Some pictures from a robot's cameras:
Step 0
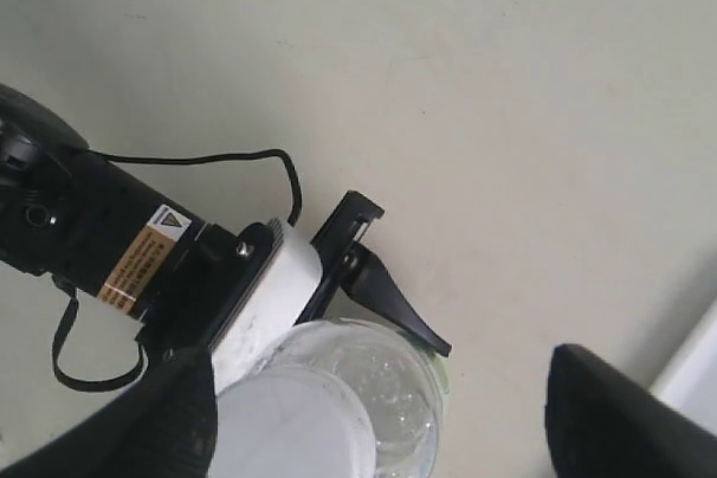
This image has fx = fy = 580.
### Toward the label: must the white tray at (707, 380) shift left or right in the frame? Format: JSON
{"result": "left"}

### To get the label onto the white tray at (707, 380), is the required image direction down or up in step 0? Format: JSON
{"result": "down"}

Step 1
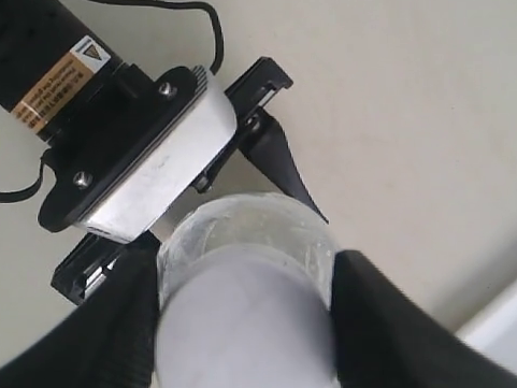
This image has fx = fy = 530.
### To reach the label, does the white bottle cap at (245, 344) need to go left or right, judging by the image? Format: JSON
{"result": "left"}

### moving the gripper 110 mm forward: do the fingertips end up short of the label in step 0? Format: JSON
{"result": true}

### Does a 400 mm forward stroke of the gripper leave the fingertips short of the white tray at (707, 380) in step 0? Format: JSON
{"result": false}

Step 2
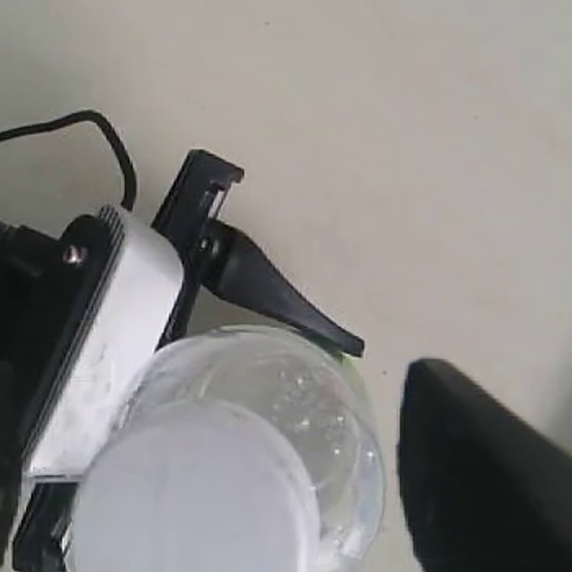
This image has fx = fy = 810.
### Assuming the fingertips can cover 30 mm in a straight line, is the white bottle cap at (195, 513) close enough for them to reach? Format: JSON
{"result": true}

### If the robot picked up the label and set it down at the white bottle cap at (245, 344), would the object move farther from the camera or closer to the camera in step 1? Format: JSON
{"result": "closer"}

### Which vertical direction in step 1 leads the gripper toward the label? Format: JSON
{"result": "up"}

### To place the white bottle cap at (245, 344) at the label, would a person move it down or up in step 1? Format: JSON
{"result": "up"}

